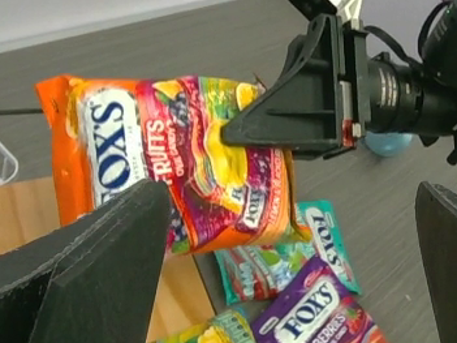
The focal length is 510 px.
which closer to hand, the purple candy bag @ (318,337) or the orange-red candy bag @ (124,132): The orange-red candy bag.
